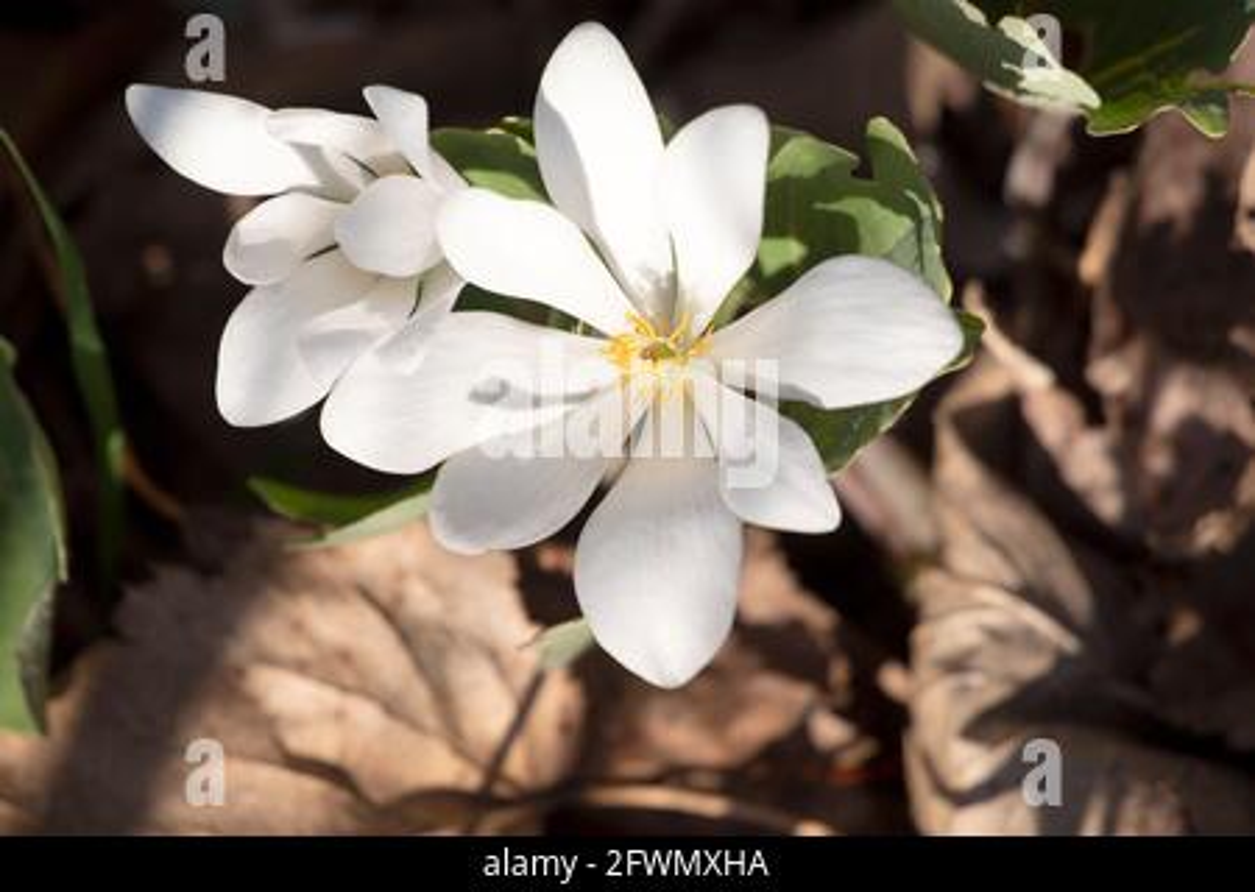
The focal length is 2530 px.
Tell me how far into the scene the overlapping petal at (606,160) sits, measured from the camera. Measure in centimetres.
Depth: 20.0 centimetres.
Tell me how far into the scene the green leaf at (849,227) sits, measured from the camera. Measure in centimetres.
Depth: 20.7 centimetres.
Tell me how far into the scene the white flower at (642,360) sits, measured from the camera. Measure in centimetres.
Depth: 20.6 centimetres.
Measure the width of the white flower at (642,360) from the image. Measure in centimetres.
About 4.1 centimetres, judging by the image.
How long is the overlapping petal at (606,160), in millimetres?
23 millimetres.
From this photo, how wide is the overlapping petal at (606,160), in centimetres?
Looks like 1.0 centimetres.
